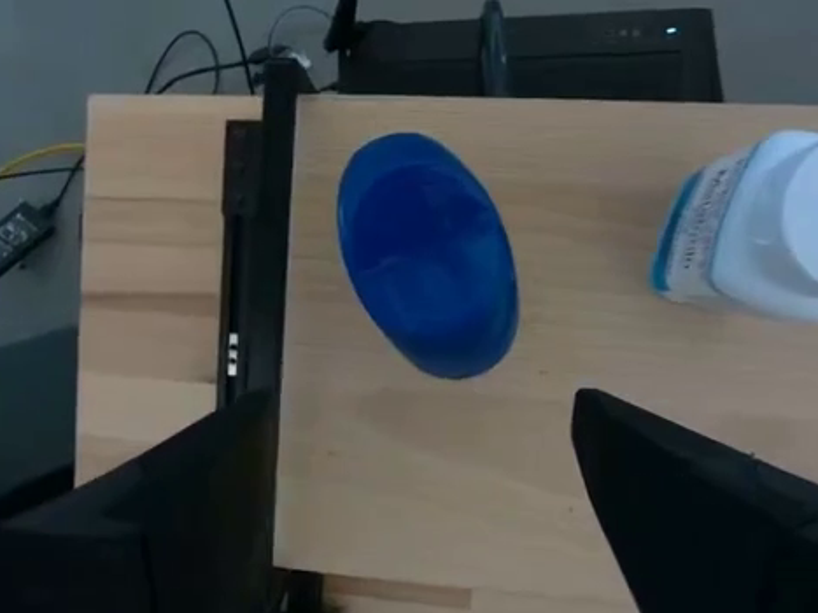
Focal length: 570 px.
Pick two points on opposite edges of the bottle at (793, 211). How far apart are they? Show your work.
Actual size ≈ 5.1 cm
Edge pixels: (793, 130), (793, 319)
Size in the image = 319 - 130 = 189 px
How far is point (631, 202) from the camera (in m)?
0.214
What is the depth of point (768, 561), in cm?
6.2
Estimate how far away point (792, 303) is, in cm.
14.8
